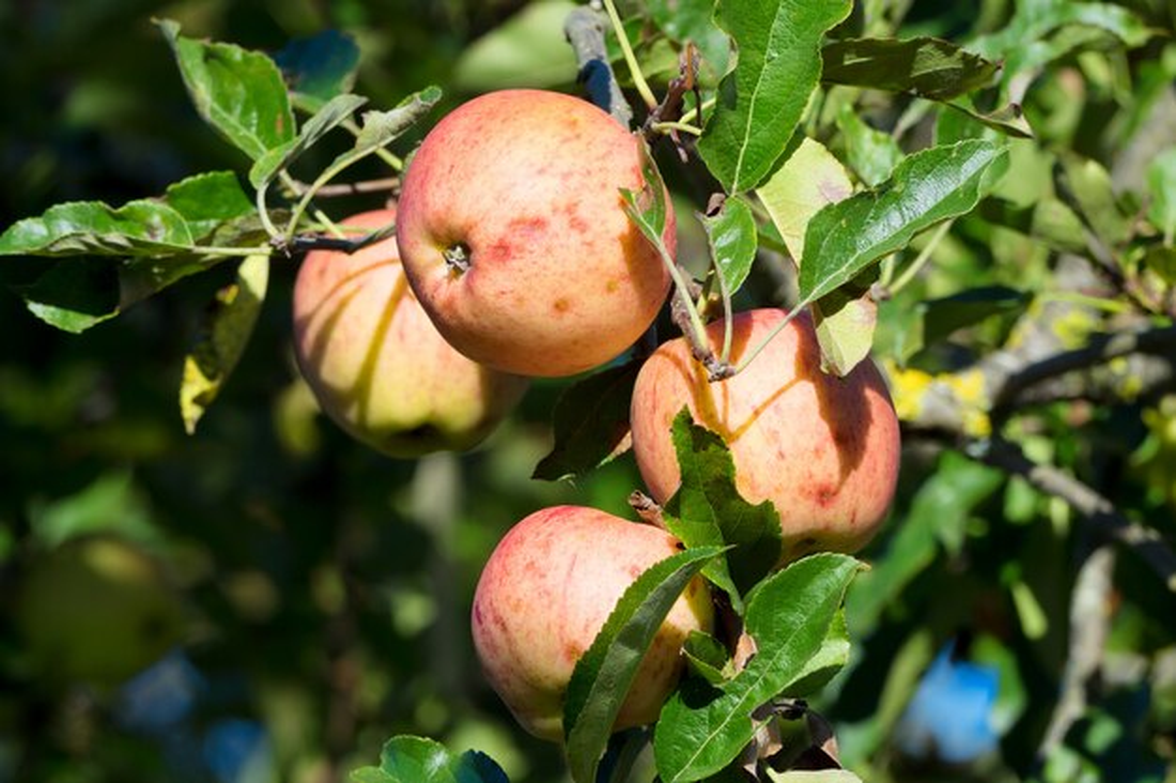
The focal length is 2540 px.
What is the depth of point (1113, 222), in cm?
85.6
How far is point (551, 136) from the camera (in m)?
0.631
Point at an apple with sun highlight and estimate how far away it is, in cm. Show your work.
Position in the image: (532, 233)
Edges: (476, 98), (588, 368)
Apparent size = sqrt((588 - 476)^2 + (368 - 98)^2) = 292 px
True size ≈ 7.3 cm
Depth = focal length * true size / apparent size = 2540 * 7.3 / 292 = 63.5 cm
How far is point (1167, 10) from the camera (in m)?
0.851
